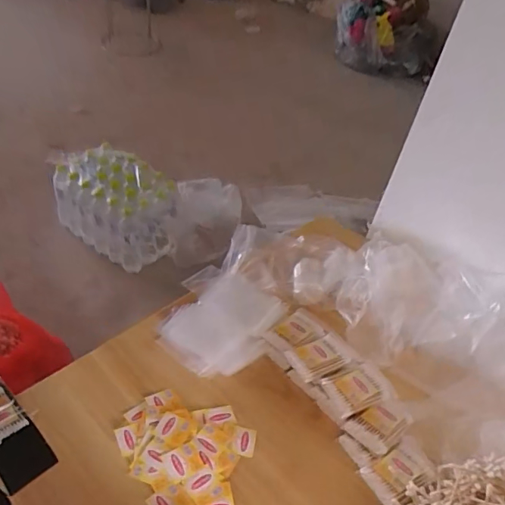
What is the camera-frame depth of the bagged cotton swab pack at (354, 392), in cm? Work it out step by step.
Opposite edges: (332, 407), (383, 381)
True span across the view ~ 7.5 cm
Span in the image = sqrt((383 - 332)**2 + (407 - 381)**2) = 57 px
Focal length ~ 470 px
Depth = focal length * true span / span in the image = 470 * 7.5 / 57 = 61.8 cm
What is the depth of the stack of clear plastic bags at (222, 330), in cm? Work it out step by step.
Opposite edges: (184, 365), (269, 294)
True span across the view ~ 16.8 cm
Span in the image = sqrt((269 - 184)**2 + (365 - 294)**2) = 111 px
Depth = focal length * true span / span in the image = 470 * 16.8 / 111 = 71.1 cm
